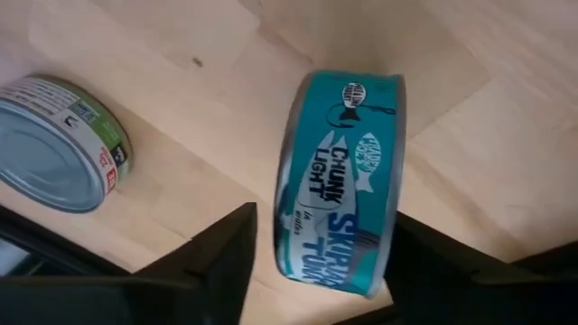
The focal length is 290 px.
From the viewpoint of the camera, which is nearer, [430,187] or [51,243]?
[430,187]

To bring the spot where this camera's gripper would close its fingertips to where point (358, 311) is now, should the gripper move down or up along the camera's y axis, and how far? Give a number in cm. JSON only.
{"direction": "down", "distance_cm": 13.0}

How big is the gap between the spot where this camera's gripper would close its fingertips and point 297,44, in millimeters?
81

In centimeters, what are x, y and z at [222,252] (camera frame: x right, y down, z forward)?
(-1.6, 2.1, 7.0)

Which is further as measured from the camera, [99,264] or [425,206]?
[99,264]

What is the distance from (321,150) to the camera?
0.241 ft

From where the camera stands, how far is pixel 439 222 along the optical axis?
0.195 m

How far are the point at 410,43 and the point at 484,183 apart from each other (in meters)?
0.097

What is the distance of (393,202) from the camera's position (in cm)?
7.1

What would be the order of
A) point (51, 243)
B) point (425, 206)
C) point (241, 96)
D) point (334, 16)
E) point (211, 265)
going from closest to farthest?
point (211, 265), point (334, 16), point (241, 96), point (425, 206), point (51, 243)

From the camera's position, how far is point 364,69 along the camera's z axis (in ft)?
0.457

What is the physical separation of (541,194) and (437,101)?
3.52 inches

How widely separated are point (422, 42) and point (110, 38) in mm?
156

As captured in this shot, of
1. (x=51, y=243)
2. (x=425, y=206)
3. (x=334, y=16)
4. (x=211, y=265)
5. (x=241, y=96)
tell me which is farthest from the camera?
(x=51, y=243)

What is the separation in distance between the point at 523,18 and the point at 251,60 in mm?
117

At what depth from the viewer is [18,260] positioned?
298mm

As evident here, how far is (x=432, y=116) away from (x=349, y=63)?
52 millimetres

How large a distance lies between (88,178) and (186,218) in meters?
0.083

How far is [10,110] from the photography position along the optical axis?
15.5 cm

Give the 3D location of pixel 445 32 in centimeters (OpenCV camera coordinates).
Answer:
(6.6, -5.7, 12.4)

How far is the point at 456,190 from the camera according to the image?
0.176m

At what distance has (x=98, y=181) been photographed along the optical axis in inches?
7.18

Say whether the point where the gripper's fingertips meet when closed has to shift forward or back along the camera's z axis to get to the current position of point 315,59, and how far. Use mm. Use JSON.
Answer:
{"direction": "forward", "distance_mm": 31}

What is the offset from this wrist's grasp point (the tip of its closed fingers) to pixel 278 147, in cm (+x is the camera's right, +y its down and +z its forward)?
(-1.8, -3.0, 6.9)

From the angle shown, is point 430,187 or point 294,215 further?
point 430,187

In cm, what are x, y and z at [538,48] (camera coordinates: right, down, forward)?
(10.3, -4.9, 12.1)

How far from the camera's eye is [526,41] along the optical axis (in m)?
0.120
